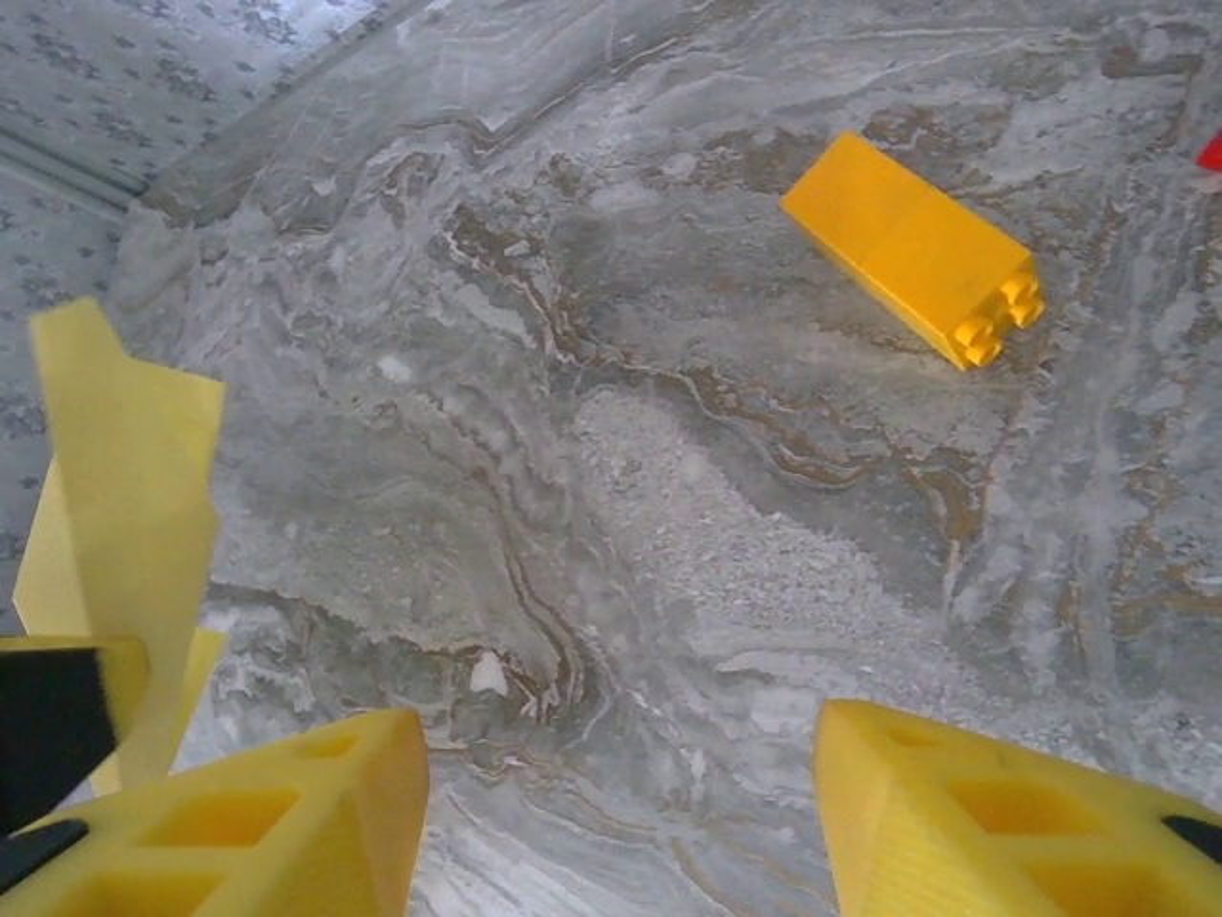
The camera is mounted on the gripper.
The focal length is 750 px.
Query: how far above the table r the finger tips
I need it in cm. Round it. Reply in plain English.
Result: The tips are 16 centimeters up.
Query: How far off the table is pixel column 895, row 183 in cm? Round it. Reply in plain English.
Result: It's 3 centimeters up.
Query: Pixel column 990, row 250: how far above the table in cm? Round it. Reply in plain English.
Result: It's 3 centimeters up.
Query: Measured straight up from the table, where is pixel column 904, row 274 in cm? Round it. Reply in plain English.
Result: It's 3 centimeters up.
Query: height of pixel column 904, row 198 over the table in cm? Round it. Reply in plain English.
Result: Its height is 3 centimeters.
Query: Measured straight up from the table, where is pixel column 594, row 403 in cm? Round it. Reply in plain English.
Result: It's 0 centimeters up.
